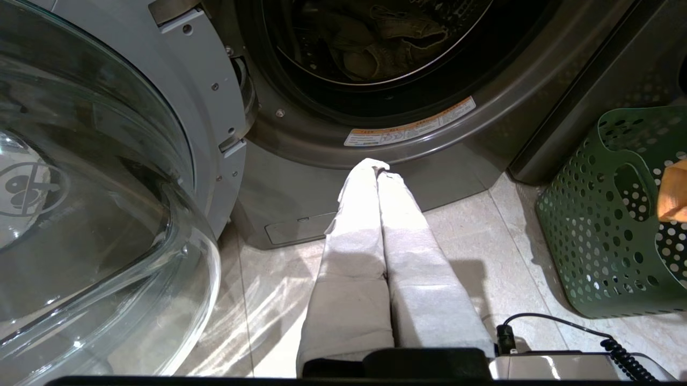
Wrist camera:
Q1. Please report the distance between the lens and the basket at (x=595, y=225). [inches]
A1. 26.9 in.

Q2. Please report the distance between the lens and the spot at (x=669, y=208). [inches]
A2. 20.0 in.

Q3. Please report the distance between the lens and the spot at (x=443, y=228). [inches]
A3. 34.4 in.

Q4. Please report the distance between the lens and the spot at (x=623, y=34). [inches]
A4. 21.7 in.

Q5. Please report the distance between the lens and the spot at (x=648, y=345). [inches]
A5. 29.3 in.

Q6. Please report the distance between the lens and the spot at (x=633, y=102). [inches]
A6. 26.3 in.

